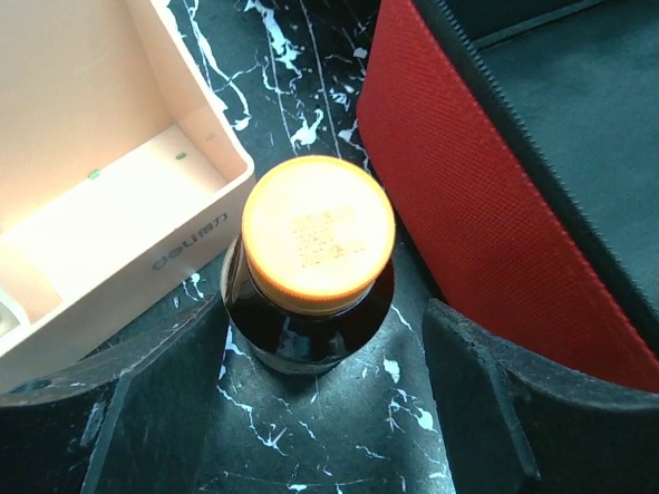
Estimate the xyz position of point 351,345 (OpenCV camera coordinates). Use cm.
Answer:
(0.6, 2.5, 11.3)

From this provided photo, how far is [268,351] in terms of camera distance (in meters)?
0.115

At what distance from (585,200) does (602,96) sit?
0.063m

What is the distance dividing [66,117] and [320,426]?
14.3 centimetres

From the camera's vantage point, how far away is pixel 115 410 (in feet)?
0.240

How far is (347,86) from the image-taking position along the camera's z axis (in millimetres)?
212

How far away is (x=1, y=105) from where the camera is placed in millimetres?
133

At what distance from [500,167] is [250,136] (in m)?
0.120

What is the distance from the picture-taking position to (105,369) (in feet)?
0.279

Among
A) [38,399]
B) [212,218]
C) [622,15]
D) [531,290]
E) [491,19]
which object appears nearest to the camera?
[38,399]

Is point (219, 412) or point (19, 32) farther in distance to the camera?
point (219, 412)

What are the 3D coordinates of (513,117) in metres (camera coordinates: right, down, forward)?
(0.044, -0.031, 0.104)

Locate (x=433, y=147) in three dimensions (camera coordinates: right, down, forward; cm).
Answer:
(3.3, -3.1, 13.9)

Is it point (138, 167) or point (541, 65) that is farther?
point (541, 65)

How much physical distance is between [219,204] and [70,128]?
0.213ft

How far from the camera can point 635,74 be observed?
22.6 cm

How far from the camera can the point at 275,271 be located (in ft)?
0.270

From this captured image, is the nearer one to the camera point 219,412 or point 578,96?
point 219,412

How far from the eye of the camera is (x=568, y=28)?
0.232 m

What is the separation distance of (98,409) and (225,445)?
0.097 m

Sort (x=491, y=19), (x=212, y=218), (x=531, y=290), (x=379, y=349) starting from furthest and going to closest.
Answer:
(x=491, y=19), (x=379, y=349), (x=212, y=218), (x=531, y=290)

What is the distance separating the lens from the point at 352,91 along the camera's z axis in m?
0.211
